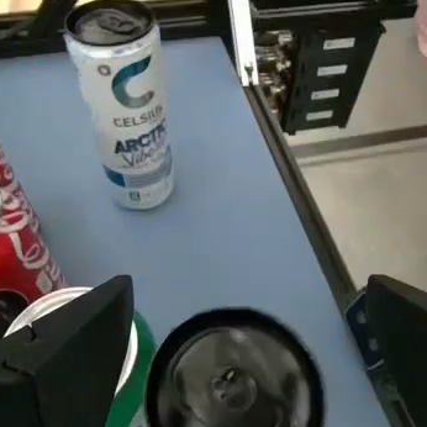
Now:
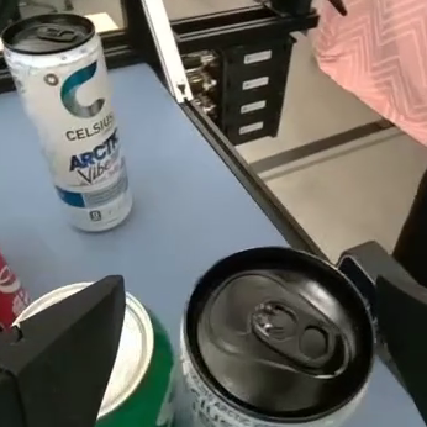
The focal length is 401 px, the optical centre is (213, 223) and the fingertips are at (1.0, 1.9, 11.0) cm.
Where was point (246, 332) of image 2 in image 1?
[202, 394]
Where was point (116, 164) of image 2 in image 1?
[160, 152]
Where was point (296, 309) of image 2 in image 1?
[255, 378]
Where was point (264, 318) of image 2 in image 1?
[222, 384]
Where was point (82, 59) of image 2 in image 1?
[136, 53]
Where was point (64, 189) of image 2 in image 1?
[108, 167]
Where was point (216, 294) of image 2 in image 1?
[187, 346]
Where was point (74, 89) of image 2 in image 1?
[125, 81]
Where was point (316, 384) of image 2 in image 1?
out of view
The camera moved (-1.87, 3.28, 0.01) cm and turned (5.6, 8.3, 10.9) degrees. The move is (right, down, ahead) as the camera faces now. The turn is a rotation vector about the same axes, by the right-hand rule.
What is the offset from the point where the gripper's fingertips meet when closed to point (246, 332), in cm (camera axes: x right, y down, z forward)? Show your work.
Same point in image 1: (202, 394)
Lens distortion: small
With the camera's turn undone = (202, 394) rotated by (-5.6, -8.3, -10.9) degrees = (180, 449)
Disparity in y = 449 - 332 = 117 px
Pixels from centre = 449 - 223 = 226 px
Depth = (focal length * move down - pixels from centre * move ahead) / disparity = (401 * 3.28 - 226 * 0.01) / 117 = (1315.28 - 2.26) / 117 = 1313.02 / 117 = 11.2 cm
Right of the camera = (x - centre x) * depth / focal length = (246 - 213) * 11.2 / 401 = 0.9 cm
Down from the camera = (y - centre y) * depth / focal length = (332 - 223) * 11.2 / 401 = 3.0 cm
From the fingertips = (right, down, depth) - fingertips = (0.9, 3.0, 11.2) - (1.0, 1.9, 11.0) = (-0.1, 1.1, 0.2) cm
Would closing now pinch that exact spot? maybe
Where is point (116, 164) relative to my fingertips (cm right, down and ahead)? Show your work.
Same point in image 1: (160, 152)
Lens distortion: small
With the camera's turn undone = (160, 152) rotated by (-5.6, -8.3, -10.9) degrees = (91, 207)
Disparity in y = 207 - 164 = 43 px
Pixels from centre = 207 - 223 = -16 px
Depth = (focal length * move down - pixels from centre * move ahead) / disparity = (401 * 3.28 - (-16) * 0.01) / 43 = (1315.28 - (-0.16)) / 43 = 1315.44 / 43 = 30.6 cm
Right of the camera = (x - centre x) * depth / focal length = (116 - 213) * 30.6 / 401 = -7.4 cm
Down from the camera = (y - centre y) * depth / focal length = (164 - 223) * 30.6 / 401 = -4.5 cm
From the fingertips = (right, down, depth) - fingertips = (-7.4, -4.5, 30.6) - (1.0, 1.9, 11.0) = (-8.4, -6.4, 19.6) cm
Would closing now pinch that exact spot? no
